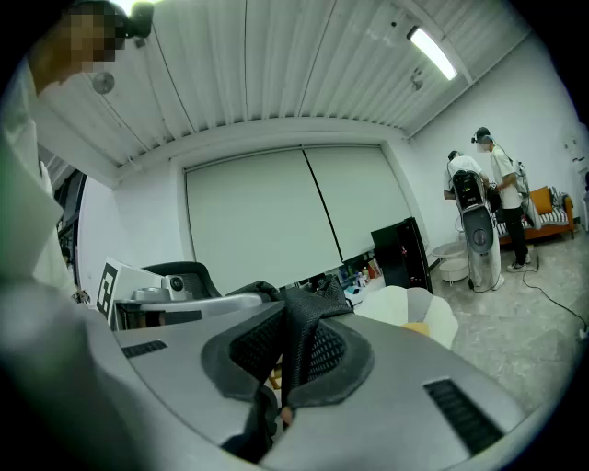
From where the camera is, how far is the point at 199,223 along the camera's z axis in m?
1.509

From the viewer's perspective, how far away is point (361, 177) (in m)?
2.082

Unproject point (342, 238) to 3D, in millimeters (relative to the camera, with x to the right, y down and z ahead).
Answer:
(658, 82, 1810)

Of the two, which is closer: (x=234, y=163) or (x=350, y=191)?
(x=234, y=163)

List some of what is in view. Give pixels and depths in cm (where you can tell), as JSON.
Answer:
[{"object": "seat", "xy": [413, 308], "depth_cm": 91.5}, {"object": "black mesh strap", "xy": [301, 341]}]

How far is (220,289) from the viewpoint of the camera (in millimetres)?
1418

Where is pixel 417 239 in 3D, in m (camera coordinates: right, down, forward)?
(1.468, 0.084, 1.337)

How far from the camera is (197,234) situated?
4.863 ft

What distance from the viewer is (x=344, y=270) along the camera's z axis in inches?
84.63

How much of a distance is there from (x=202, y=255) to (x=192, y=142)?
4.824ft

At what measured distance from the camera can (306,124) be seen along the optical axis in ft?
5.786

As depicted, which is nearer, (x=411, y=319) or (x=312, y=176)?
(x=411, y=319)

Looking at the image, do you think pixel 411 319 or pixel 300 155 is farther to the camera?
pixel 300 155

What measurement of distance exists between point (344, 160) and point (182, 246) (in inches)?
101.08

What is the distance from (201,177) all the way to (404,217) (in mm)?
3333

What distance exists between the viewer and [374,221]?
1963mm

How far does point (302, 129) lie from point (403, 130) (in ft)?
8.881

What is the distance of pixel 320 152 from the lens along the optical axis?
202.3cm
